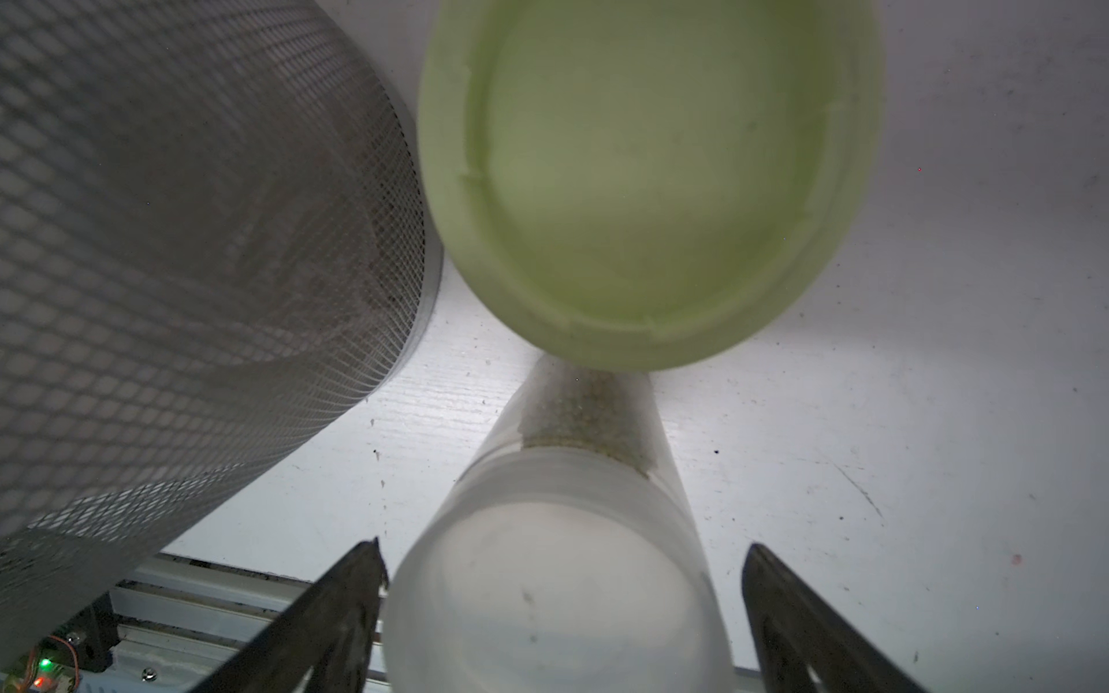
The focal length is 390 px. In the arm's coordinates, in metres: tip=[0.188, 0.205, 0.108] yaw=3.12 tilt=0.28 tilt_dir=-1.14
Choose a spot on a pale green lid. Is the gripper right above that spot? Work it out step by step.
Pale green lid: at (648, 140)
Where the gripper would land: (586, 406)
Error right in the picture ≈ 0.016 m
Error up in the picture ≈ 0.089 m
Picture right, in the arm's axes = (cos(yaw), sin(yaw)) = (cos(3.12), sin(3.12)) = (-1.000, 0.022)
Picture up, in the arm's axes = (-sin(yaw), cos(yaw)) = (-0.022, -1.000)
Move = error right · picture right + error up · picture up = 0.016 · (-1.000, 0.022) + 0.089 · (-0.022, -1.000) = (-0.018, -0.089) m
New position = tip + move = (0.188, 0.205) + (-0.018, -0.089) = (0.170, 0.116) m
Distance to move = √((-0.018)² + (-0.089)²) = 0.091 m
Lined up (within 0.02 m)? 0.091 ≥ 0.02, so no
